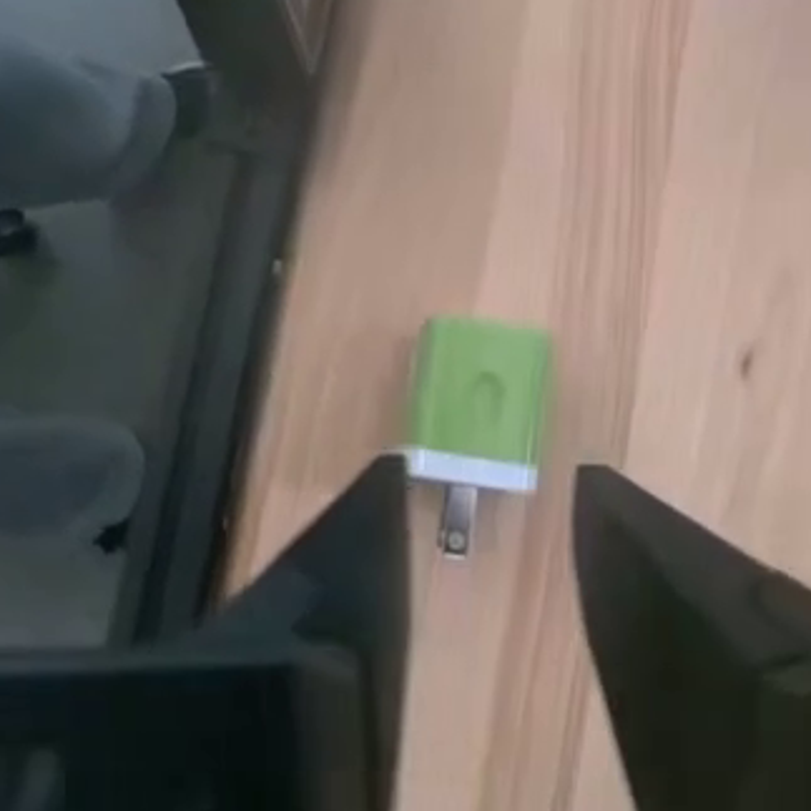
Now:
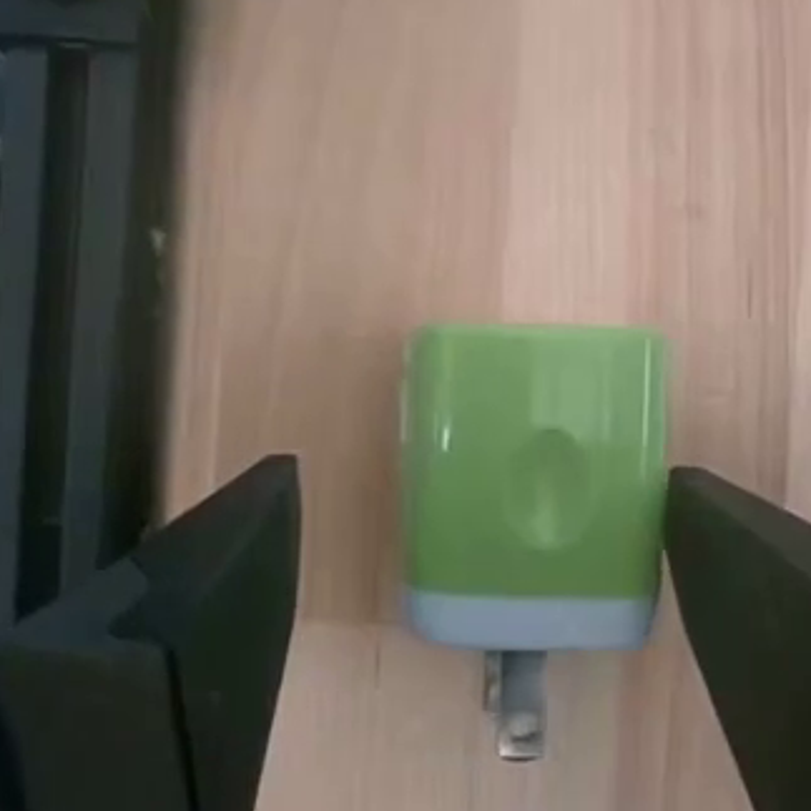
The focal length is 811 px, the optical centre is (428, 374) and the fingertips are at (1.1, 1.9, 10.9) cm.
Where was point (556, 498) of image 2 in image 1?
[488, 406]
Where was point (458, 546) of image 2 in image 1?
[432, 425]
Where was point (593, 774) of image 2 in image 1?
[501, 573]
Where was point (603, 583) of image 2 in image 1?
[511, 454]
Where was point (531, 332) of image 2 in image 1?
[486, 325]
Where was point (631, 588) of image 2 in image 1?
[526, 459]
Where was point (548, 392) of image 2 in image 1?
[491, 354]
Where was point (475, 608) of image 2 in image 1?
[439, 456]
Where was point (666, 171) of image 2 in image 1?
[575, 260]
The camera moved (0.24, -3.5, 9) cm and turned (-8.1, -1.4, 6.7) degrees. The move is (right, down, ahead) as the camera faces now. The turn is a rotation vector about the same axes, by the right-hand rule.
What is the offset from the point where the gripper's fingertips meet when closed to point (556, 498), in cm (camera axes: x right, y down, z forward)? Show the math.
Match in image 1: (488, 406)
Lens distortion: small
With the camera's turn undone = (488, 406) rotated by (8.1, 1.4, -6.7) degrees = (505, 283)
Disparity in y = 283 - 498 = -215 px
Pixels from centre = 283 - 374 = -91 px
Depth = (focal length * move down - pixels from centre * move ahead) / disparity = (811 * (-3.5) - (-91) * 9) / (-215) = (-2838.5 - (-819)) / (-215) = -2019.5 / (-215) = 9.4 cm
Right of the camera = (x - centre x) * depth / focal length = (556 - 428) * 9.4 / 811 = 1.5 cm
Down from the camera = (y - centre y) * depth / focal length = (498 - 374) * 9.4 / 811 = 1.4 cm
From the fingertips = (right, down, depth) - fingertips = (1.5, 1.4, 9.4) - (1.1, 1.9, 10.9) = (0.4, -0.5, -1.5) cm
Would closing now pinch that exact spot? yes
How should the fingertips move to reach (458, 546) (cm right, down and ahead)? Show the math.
Match in image 1: (432, 425)
Lens distortion: small
With the camera's turn undone = (432, 425) rotated by (8.1, 1.4, -6.7) degrees = (451, 308)
Disparity in y = 308 - 546 = -238 px
Pixels from centre = 308 - 374 = -66 px
Depth = (focal length * move down - pixels from centre * move ahead) / disparity = (811 * (-3.5) - (-66) * 9) / (-238) = (-2838.5 - (-594)) / (-238) = -2244.5 / (-238) = 9.4 cm
Right of the camera = (x - centre x) * depth / focal length = (458 - 428) * 9.4 / 811 = 0.3 cm
Down from the camera = (y - centre y) * depth / focal length = (546 - 374) * 9.4 / 811 = 2.0 cm
From the fingertips = (right, down, depth) - fingertips = (0.3, 2.0, 9.4) - (1.1, 1.9, 10.9) = (-0.8, 0.1, -1.5) cm
Would closing now pinch that exact spot? yes
